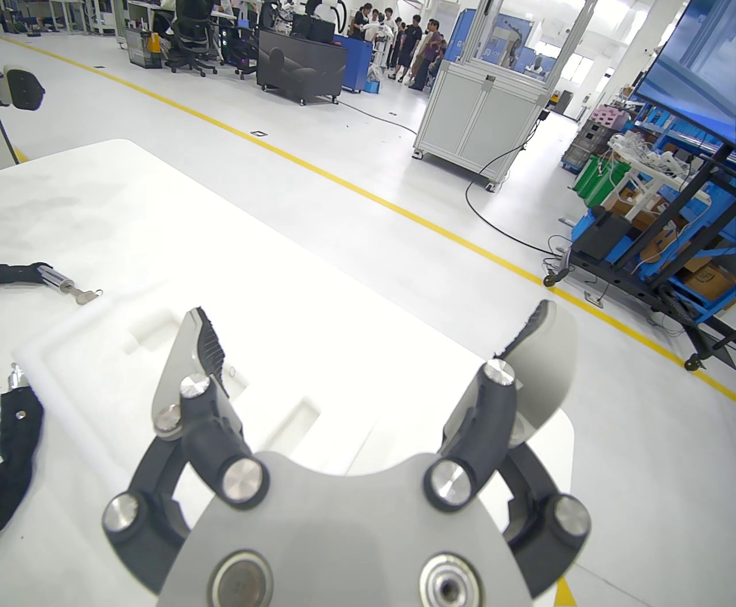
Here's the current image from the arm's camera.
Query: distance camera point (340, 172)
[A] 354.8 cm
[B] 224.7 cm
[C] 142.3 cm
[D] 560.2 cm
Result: B
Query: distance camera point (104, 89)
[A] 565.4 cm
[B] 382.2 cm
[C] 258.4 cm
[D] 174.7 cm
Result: C
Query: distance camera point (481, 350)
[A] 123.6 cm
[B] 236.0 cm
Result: A
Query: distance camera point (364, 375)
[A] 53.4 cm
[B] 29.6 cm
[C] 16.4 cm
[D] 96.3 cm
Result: B
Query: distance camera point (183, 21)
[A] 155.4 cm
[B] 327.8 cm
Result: B
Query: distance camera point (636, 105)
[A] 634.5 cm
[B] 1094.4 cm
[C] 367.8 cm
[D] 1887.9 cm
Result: C
